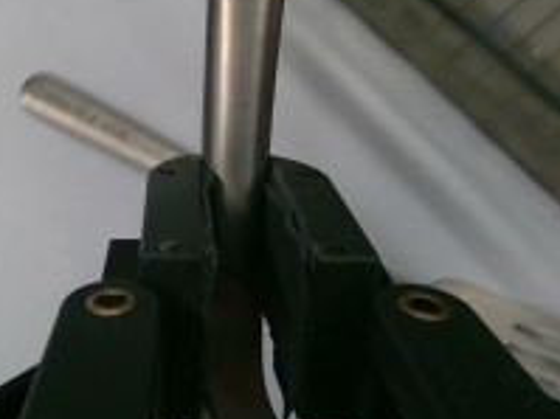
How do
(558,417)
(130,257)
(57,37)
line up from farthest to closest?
(57,37), (130,257), (558,417)

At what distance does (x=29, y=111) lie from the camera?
0.583 feet

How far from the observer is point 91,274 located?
0.168 meters

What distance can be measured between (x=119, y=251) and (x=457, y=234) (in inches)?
4.93

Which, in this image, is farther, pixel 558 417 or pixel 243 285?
pixel 243 285

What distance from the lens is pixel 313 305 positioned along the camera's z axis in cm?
7.6

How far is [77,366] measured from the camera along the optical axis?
5.8cm

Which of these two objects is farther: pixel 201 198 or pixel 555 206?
pixel 555 206

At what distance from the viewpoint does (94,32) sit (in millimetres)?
189

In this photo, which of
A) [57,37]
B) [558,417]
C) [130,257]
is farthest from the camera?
[57,37]

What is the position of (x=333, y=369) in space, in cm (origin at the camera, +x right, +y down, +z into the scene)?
(0.6, 1.9, 7.8)

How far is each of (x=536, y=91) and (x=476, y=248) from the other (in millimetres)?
46

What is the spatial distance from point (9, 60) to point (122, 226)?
0.067 meters

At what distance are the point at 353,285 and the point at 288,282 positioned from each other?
11 mm

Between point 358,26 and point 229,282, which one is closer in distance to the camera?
point 229,282

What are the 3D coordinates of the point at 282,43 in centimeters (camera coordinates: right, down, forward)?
(0.1, -5.4, 19.7)

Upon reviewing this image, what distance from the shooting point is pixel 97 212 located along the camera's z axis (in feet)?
0.567

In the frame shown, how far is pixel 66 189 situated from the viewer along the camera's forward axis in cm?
17.3

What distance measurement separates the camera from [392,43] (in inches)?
7.82

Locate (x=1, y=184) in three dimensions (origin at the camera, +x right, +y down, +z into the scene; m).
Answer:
(-0.082, -0.007, 0.171)

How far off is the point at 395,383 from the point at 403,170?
0.130 meters

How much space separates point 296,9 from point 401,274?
0.090 m

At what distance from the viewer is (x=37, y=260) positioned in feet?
0.547
